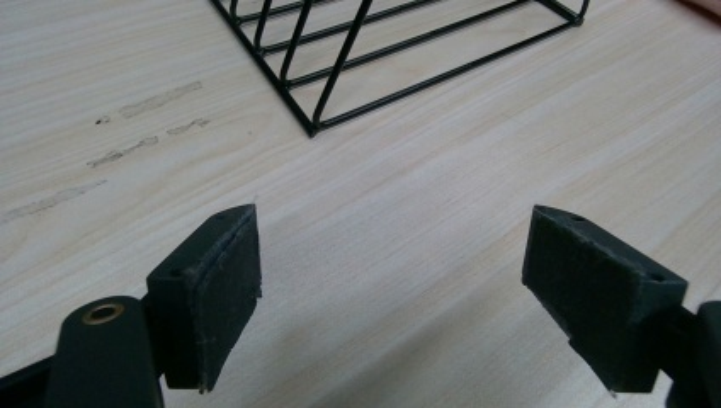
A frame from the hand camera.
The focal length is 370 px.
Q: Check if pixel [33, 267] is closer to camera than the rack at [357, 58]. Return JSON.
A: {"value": true}
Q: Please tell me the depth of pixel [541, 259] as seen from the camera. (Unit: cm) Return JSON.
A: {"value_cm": 9.1}
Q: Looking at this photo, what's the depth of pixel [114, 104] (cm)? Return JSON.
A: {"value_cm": 17.5}
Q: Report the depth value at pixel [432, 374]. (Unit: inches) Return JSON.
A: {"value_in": 4.8}
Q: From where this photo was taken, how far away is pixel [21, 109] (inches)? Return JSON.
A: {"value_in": 6.7}
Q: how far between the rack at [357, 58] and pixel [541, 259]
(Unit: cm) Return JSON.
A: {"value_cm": 15.1}
